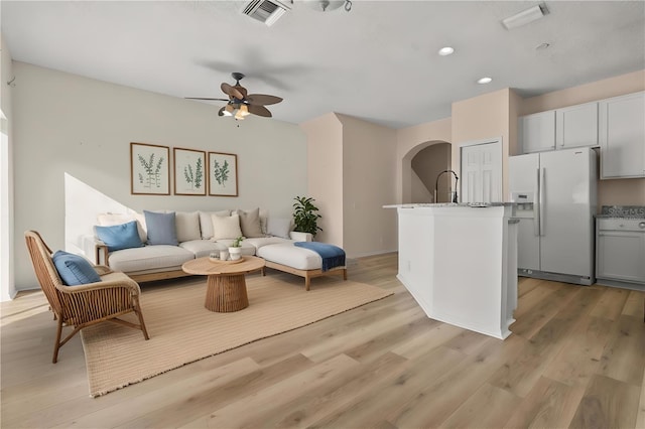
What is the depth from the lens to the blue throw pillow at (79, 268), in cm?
218.2
